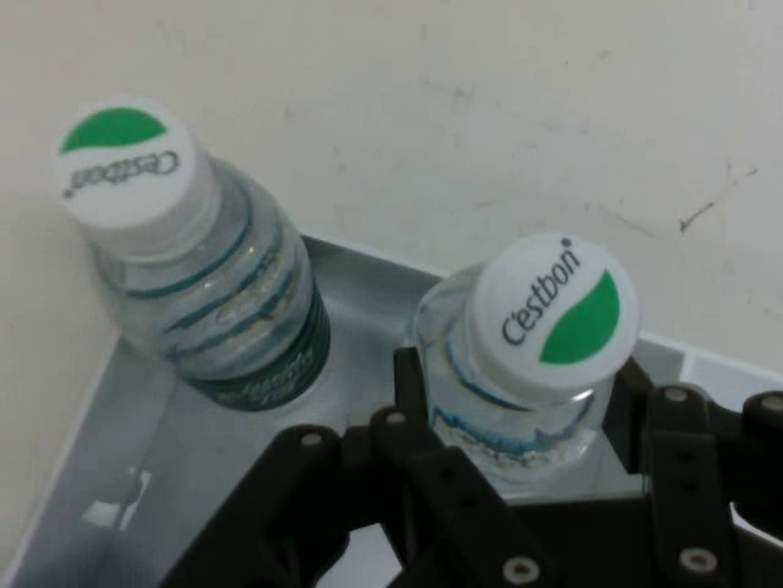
### Is the white-and-green cap @ <135, 178>'s width under 3 inches? (yes/no)
Yes.

### Which has more distance from the camera: the white-and-green cap @ <135, 178> or the bottle @ <208, 287>?
My answer is the bottle.

